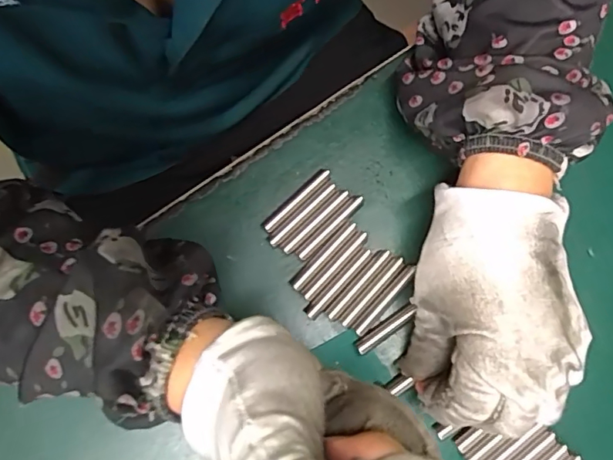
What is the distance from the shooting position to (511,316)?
0.212 metres

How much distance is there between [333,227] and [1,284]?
0.159m

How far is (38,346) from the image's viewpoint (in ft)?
0.618

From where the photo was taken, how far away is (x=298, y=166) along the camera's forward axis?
0.285 meters

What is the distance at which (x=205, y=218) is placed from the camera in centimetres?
28.0

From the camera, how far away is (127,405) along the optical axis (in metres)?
0.186

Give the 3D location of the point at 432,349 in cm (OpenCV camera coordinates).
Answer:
(6.1, 5.8, 25.0)

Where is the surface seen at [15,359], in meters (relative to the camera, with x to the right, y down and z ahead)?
(-0.112, 0.049, 0.193)

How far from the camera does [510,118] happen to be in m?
0.221

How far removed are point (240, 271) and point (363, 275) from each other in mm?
67

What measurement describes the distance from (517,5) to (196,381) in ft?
0.728

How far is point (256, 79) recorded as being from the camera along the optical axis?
1.194ft

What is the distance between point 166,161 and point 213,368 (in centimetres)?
26.8

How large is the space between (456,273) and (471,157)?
5.6cm

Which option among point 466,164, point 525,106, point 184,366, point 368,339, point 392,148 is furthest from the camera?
point 392,148

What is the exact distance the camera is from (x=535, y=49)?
232 millimetres

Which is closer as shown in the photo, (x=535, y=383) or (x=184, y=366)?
(x=184, y=366)

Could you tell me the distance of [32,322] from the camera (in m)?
0.190

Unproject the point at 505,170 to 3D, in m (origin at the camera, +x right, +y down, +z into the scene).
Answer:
(0.090, -0.027, 0.228)

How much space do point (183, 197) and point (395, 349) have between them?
0.143m

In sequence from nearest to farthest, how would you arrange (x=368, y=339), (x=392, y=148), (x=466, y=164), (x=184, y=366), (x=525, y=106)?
(x=184, y=366) → (x=525, y=106) → (x=466, y=164) → (x=368, y=339) → (x=392, y=148)

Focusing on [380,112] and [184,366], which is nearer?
[184,366]

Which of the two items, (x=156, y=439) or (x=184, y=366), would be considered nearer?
(x=184, y=366)
